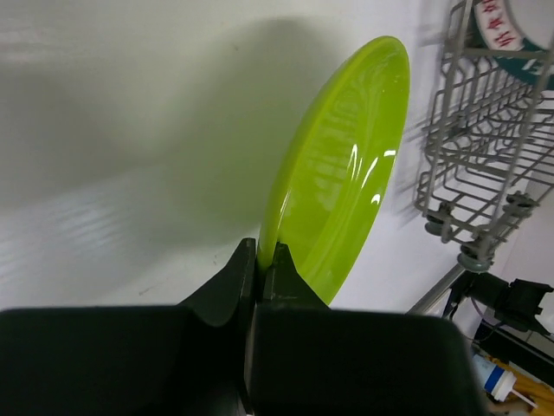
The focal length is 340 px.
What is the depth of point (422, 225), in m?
0.43
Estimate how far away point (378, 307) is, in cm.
44.0
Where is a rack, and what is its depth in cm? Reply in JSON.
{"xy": [481, 101], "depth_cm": 37.9}
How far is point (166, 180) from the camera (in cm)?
17.1
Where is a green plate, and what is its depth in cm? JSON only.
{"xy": [327, 191], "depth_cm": 20.2}
